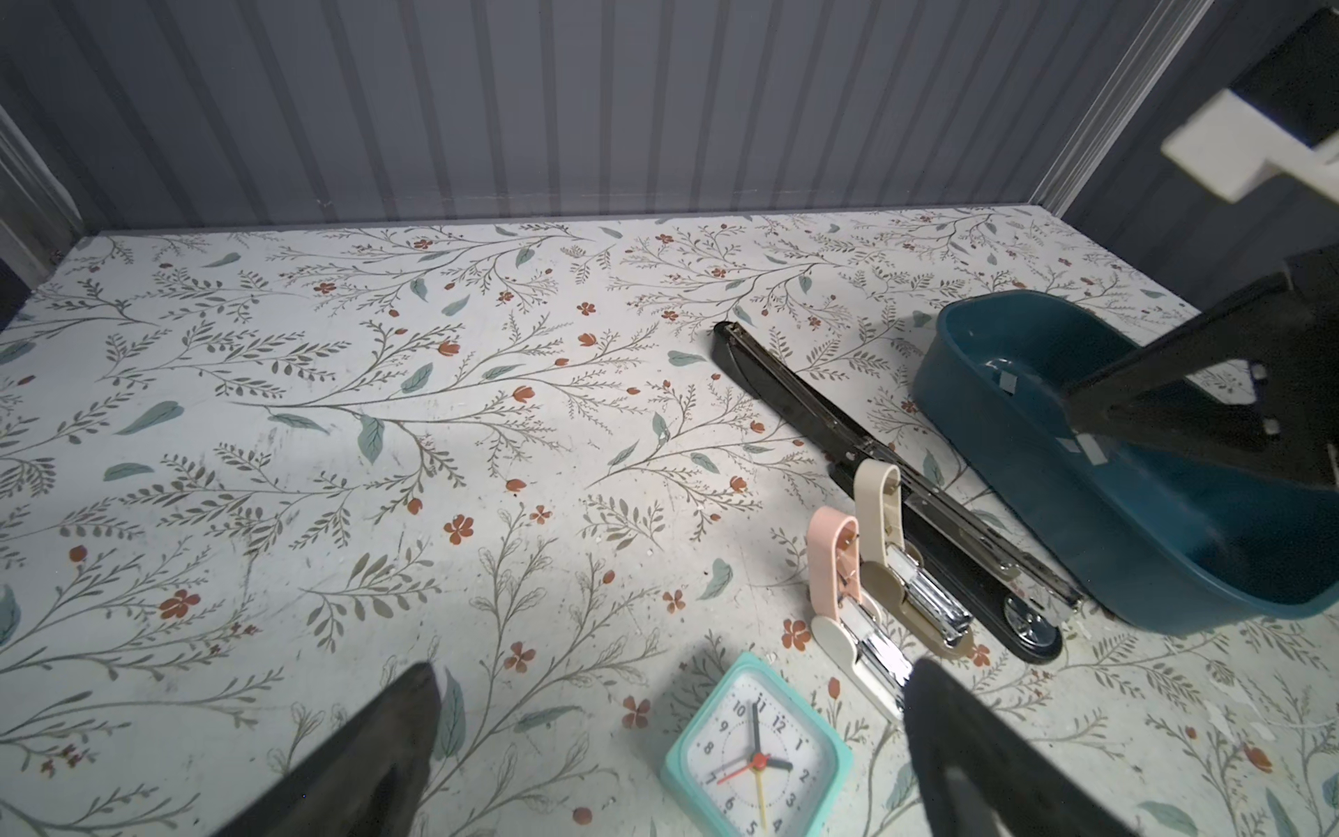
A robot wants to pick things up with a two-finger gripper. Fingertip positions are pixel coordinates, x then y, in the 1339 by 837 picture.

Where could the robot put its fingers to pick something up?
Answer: [[782, 541], [942, 642]]

